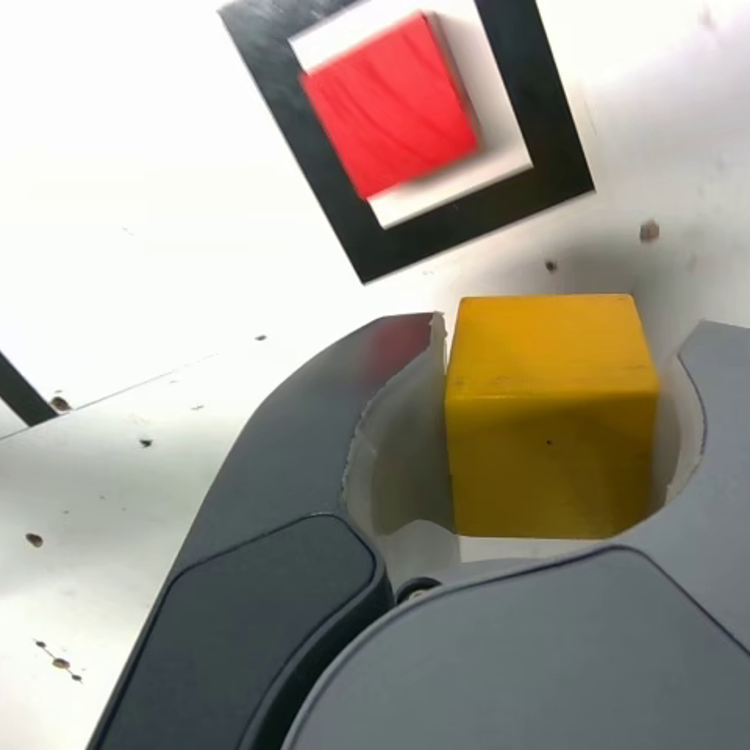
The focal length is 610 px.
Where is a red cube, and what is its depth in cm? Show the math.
Location: (386, 100)
Edges: (331, 140), (453, 79)
Span in pixels = sqrt((453 - 331)**2 + (140 - 79)**2) = 136 px
True span ~ 4.0 cm
Distance = focal length * true span / span in pixels = 610 * 4.0 / 136 = 17.9 cm
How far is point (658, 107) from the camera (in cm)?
20.8
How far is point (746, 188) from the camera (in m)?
0.22
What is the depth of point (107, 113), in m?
0.22
